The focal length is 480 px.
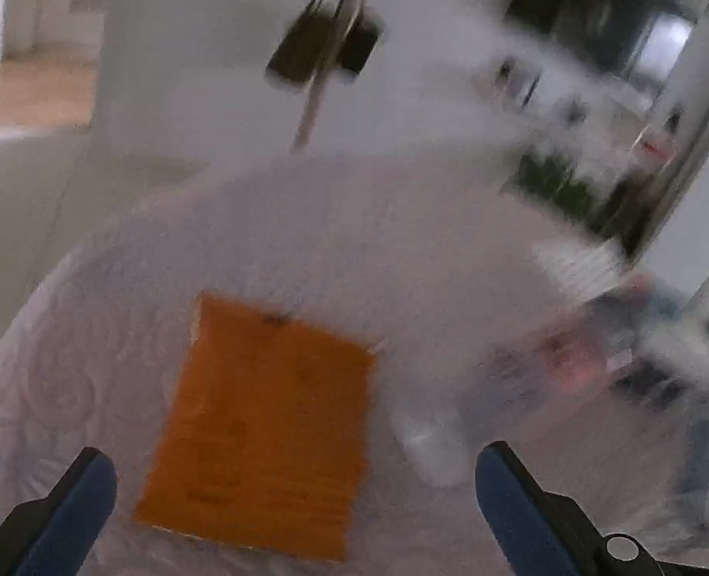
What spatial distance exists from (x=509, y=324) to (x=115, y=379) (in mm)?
221

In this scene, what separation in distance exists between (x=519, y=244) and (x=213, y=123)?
1.481m

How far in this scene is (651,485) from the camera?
0.737 ft

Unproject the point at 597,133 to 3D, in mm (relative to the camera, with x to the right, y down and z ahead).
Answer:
(1234, -779, 2088)

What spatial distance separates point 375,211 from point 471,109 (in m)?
1.732

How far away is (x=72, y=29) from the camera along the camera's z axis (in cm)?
221.5

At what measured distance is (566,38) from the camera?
1.637m

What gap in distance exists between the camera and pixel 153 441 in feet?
0.498

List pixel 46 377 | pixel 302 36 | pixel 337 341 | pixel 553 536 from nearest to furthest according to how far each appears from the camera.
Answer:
pixel 553 536 < pixel 46 377 < pixel 337 341 < pixel 302 36

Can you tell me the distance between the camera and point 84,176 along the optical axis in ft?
4.757

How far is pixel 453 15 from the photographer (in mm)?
1533

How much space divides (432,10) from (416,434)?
5.600 feet

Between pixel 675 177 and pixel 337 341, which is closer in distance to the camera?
pixel 337 341

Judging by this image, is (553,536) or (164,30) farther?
(164,30)

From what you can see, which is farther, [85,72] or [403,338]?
[85,72]

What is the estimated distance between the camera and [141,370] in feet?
0.561

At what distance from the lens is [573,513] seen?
7.9 cm

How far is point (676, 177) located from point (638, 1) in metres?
1.215

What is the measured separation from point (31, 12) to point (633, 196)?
3.694 metres

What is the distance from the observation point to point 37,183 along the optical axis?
1338 millimetres

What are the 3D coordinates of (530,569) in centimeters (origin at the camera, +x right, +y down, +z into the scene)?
(3.6, 5.3, 7.7)

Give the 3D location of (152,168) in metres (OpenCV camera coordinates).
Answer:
(-0.730, -0.451, 1.609)

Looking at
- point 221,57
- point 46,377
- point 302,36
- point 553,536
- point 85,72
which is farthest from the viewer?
point 85,72
